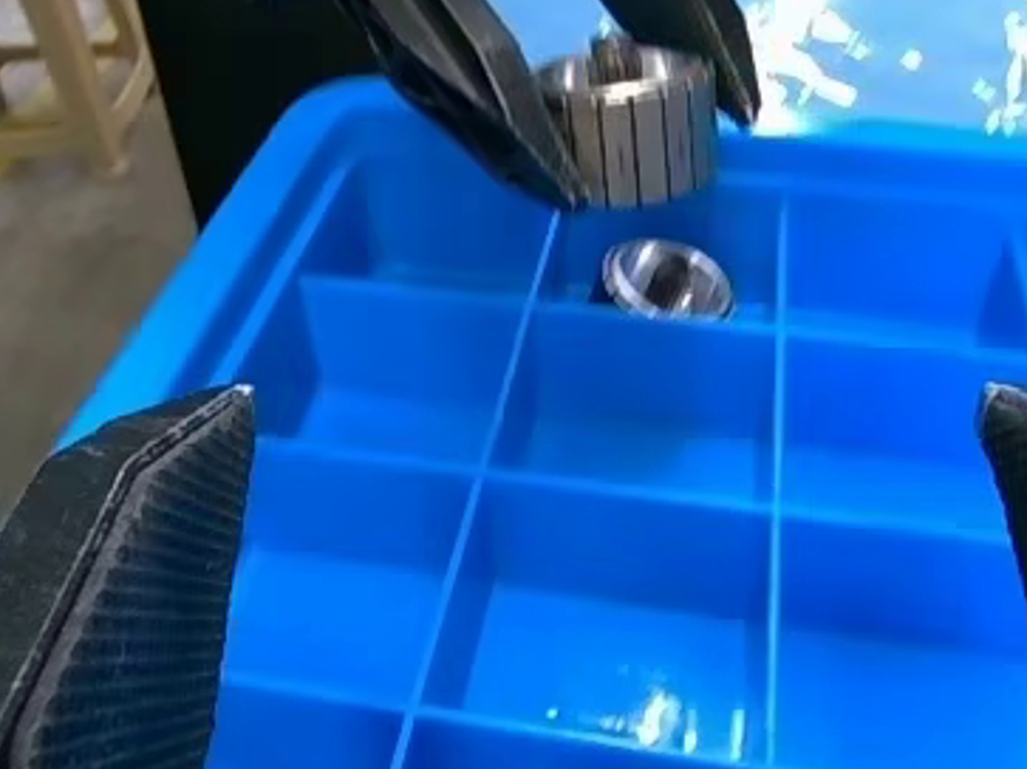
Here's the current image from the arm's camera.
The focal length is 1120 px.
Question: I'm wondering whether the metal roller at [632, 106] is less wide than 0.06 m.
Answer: Yes.

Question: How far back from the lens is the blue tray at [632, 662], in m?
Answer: 0.209 m.

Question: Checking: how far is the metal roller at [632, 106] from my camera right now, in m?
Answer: 0.191 m.

